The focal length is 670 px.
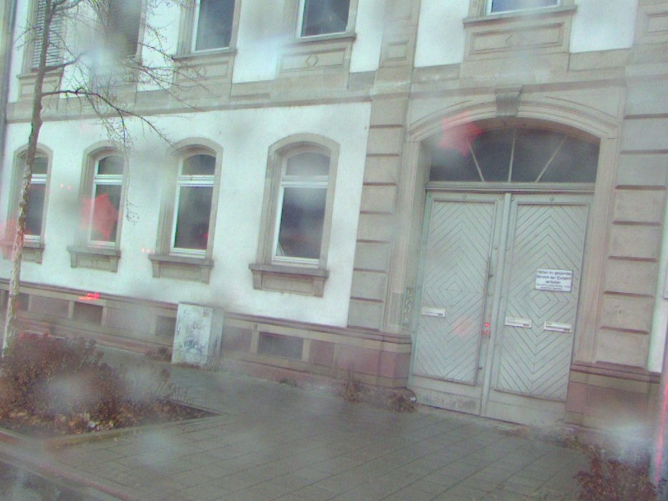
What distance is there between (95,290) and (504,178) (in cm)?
825

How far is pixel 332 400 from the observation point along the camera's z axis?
9668 mm

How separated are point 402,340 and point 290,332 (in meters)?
1.95

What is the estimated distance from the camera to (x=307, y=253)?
10998mm

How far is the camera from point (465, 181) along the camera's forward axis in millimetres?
10047

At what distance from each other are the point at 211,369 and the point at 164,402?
12.2 ft

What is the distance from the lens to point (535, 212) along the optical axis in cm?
946

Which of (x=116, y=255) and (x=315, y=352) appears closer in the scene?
(x=315, y=352)

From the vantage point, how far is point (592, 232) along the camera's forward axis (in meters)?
8.96

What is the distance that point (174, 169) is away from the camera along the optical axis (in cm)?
1259

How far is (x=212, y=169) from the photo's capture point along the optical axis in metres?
12.1

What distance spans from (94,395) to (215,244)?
499 centimetres

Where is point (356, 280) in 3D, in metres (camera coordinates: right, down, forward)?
(0.34, 0.45, 10.17)

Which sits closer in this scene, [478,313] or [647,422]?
[647,422]

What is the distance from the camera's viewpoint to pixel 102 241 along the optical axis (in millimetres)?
13602

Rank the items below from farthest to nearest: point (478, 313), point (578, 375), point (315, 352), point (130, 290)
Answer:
point (130, 290)
point (315, 352)
point (478, 313)
point (578, 375)

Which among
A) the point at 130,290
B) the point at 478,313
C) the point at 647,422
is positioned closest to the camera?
the point at 647,422

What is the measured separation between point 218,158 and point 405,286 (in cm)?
429

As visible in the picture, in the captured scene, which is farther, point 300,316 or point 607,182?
point 300,316

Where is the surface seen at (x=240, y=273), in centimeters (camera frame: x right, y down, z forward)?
(-162, 38, 1145)

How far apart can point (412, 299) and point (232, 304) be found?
3236mm

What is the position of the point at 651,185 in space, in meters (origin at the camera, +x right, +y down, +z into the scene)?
(3.86, -0.74, 8.28)

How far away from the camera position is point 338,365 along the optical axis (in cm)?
1019
